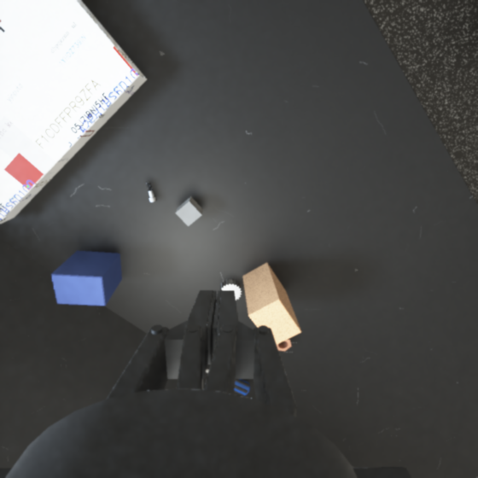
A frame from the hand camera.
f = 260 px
Is the gripper going to be short of the box at (270, 303) even after moving 200 mm in the direction it points? Yes or no?
Answer:
No.
Follow the gripper's pointing line: does it get within 50 mm of the box at (270, 303)? Yes or no?
Answer:
No.
Determine the axial distance between the fingertips and the block at (87, 278). I need it in millimetres.
Answer:
151 mm.
How much further along its pointing direction must the tool tip go to reach the level of the bolt? I need it in millimetres.
Answer:
199 mm.
how much do we translate the arm in the plane at right angles to the fingers to target the box at (53, 90)
I need it in millimetres.
Answer:
Left 169 mm, up 147 mm.
How far is the nut from my fingertips? I need it in millimetres.
Answer:
343 mm.
Point the gripper at the bolt: going by the camera picture, up or down?
Answer:
Up.
Before grasping the block at (189, 211), does the gripper need to go left? Yes or no?
Answer:
Yes.
